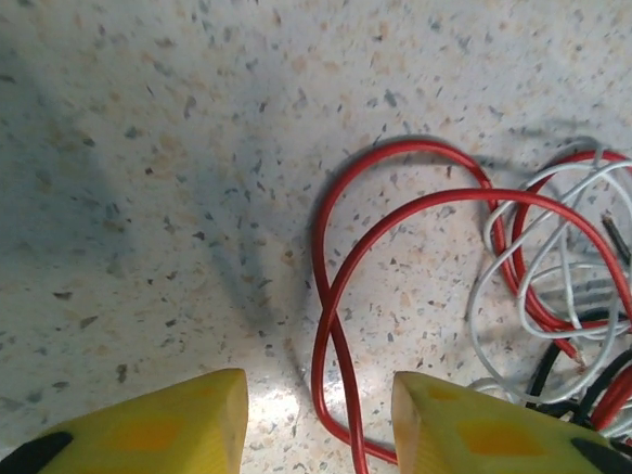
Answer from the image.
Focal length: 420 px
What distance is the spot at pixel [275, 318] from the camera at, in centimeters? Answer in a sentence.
In this image, the depth of the spot at pixel [275, 318] is roughly 10.9 cm.
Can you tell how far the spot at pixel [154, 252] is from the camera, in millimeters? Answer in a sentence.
The spot at pixel [154, 252] sits 95 mm from the camera.
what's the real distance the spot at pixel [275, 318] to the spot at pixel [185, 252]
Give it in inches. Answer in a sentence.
The estimated distance from the spot at pixel [185, 252] to the spot at pixel [275, 318] is 1.1 in.
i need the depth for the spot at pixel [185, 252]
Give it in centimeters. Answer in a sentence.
The distance from the camera to the spot at pixel [185, 252] is 9.8 cm.
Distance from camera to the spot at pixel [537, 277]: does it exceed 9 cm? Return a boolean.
True
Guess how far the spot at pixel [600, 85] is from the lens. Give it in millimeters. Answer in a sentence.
The spot at pixel [600, 85] lies at roughly 153 mm from the camera.
